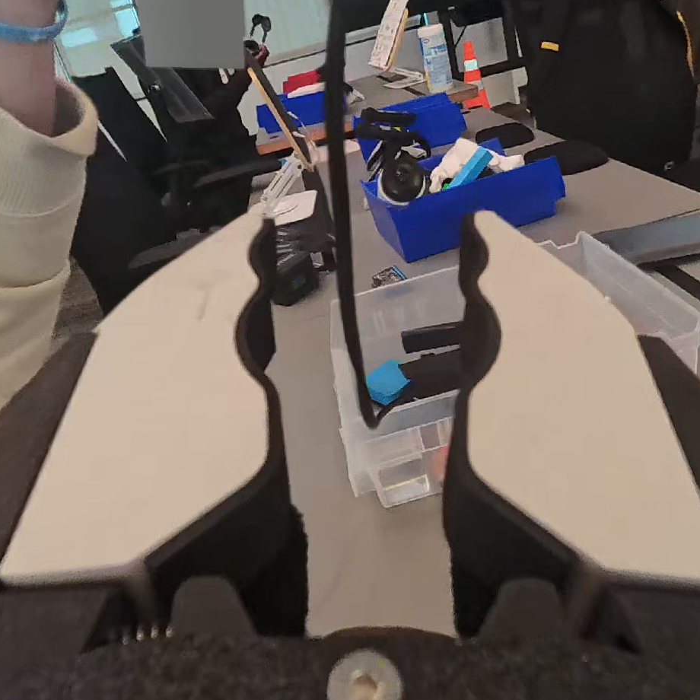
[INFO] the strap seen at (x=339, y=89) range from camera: 182 millimeters.
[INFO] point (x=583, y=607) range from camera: 67 millimeters.
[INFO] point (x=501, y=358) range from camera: 88 millimeters.
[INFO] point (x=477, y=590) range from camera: 434 millimeters.
